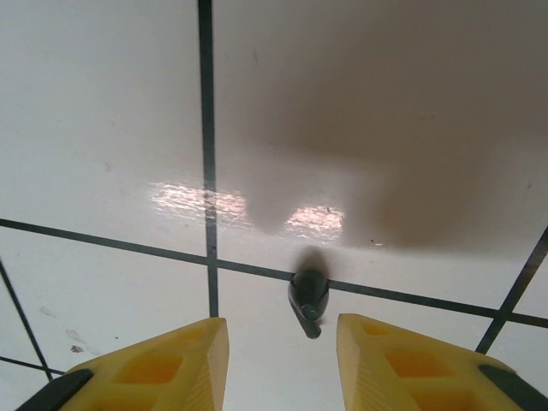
What's the range from the camera to the spot at (467, 325) in mm? Digits only.
=> 115
Using depth, how far is the spot at (257, 254) from the spot at (467, 325) in mm? Digits only.
=> 76
From where the camera sits, does the spot at (257, 254) lie nearer than the spot at (165, 98)? Return a boolean.
=> False
Estimate depth: the spot at (265, 80). In mm, please. Digits only.
=> 88
